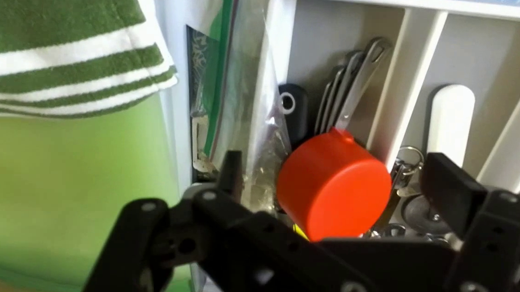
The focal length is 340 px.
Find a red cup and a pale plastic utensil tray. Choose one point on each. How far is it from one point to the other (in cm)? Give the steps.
Red cup: at (333, 179), depth ≈ 24.9 cm
Pale plastic utensil tray: at (477, 44), depth ≈ 25.5 cm
Gap in the image plane ≈ 14.9 cm
Depth gap = 25.5 - 24.9 = 0.6 cm
Straight-line distance = sqrt(gap in the image plane^2 + depth gap^2) = sqrt(14.9^2 + 0.6^2) = 14.9 cm
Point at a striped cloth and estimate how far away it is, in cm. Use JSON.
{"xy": [71, 60], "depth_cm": 18.8}
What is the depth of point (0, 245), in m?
0.398
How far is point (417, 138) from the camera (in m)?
0.304
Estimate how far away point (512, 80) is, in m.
0.266
